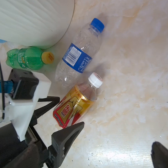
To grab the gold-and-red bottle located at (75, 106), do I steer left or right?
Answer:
left
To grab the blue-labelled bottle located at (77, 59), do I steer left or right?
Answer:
left
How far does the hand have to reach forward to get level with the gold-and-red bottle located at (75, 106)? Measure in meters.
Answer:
roughly 0.136 meters
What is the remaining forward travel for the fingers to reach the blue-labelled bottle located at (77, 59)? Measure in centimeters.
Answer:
roughly 18.7 centimeters
